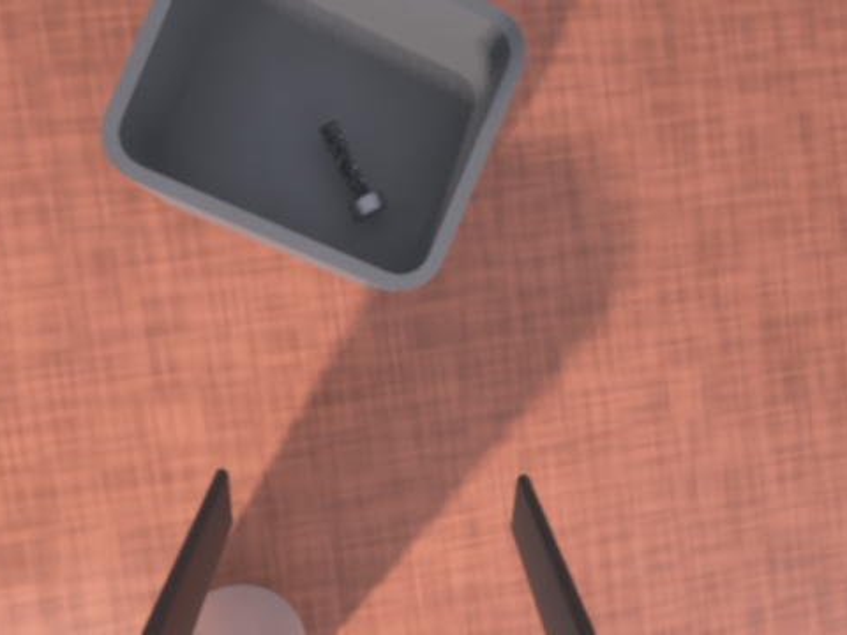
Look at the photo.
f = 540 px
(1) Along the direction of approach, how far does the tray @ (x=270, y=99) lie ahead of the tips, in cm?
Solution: roughly 12.7 cm
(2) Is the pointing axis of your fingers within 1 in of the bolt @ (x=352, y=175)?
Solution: no
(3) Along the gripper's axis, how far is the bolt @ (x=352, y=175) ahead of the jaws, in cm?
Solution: roughly 11.1 cm
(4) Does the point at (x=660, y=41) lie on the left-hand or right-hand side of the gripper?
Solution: right
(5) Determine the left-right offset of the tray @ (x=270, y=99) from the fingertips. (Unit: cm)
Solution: left: 4.1 cm
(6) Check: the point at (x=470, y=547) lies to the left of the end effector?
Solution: no
